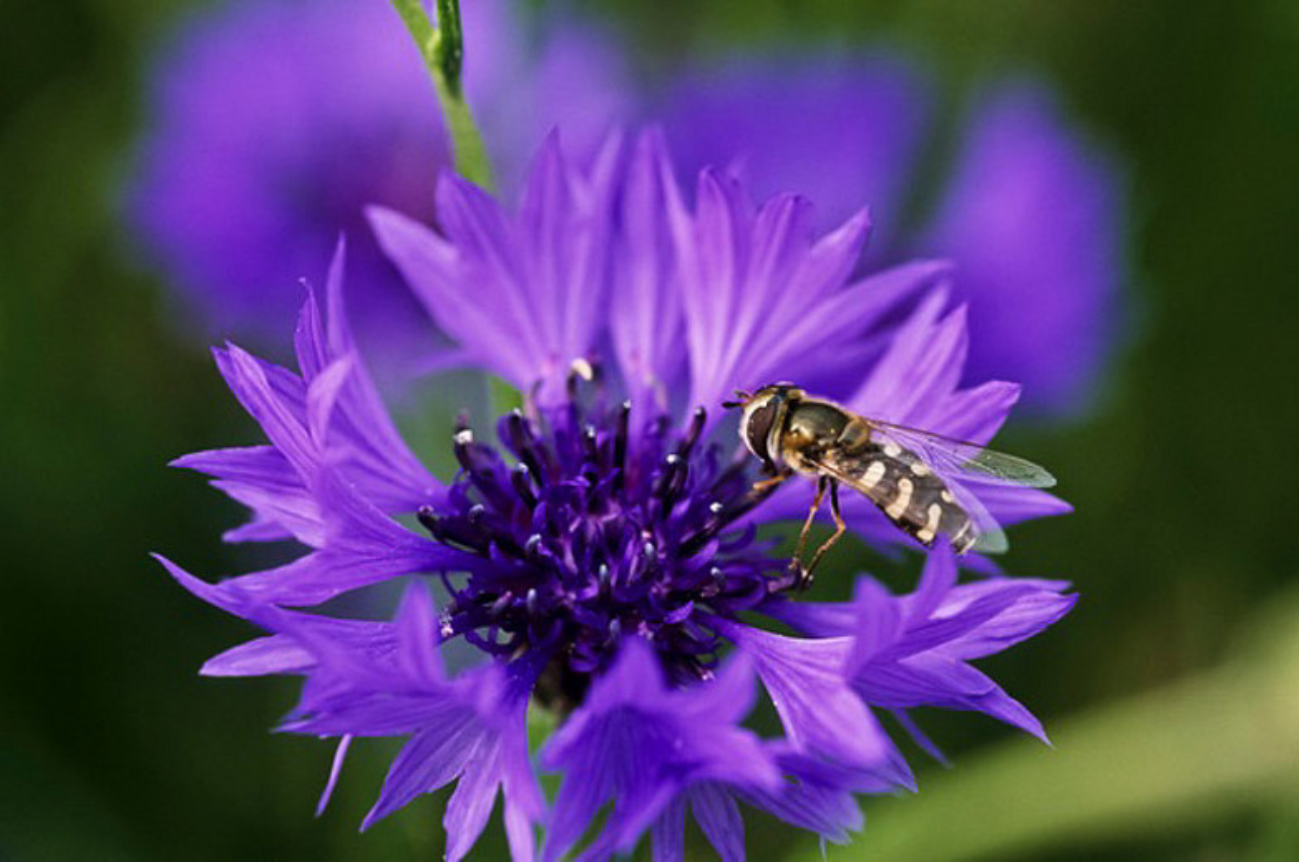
In the real world, the longest dimension of the hoverfly is about 12 mm.
The photo places the hoverfly at a depth of 87 mm.
